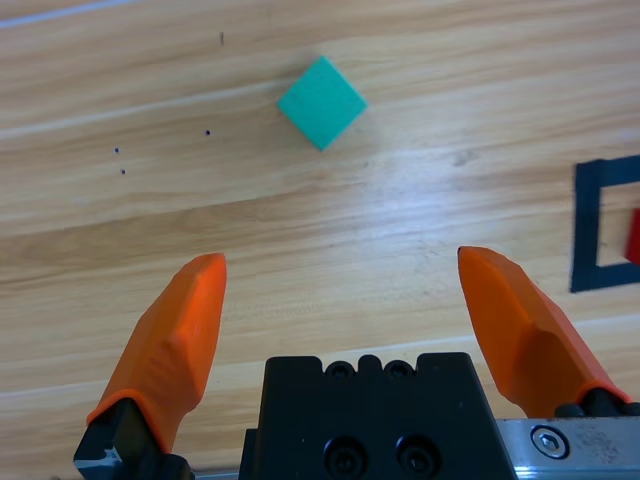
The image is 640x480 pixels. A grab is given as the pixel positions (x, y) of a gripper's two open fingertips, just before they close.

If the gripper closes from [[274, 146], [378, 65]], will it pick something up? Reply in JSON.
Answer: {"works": true}

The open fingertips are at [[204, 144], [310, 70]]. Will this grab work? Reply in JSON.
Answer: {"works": false, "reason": "finger_hits_object"}

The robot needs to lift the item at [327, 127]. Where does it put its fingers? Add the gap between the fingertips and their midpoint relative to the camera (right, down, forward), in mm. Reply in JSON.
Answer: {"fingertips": [[290, 139], [357, 70]], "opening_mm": 62, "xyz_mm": [3, -92, 263]}

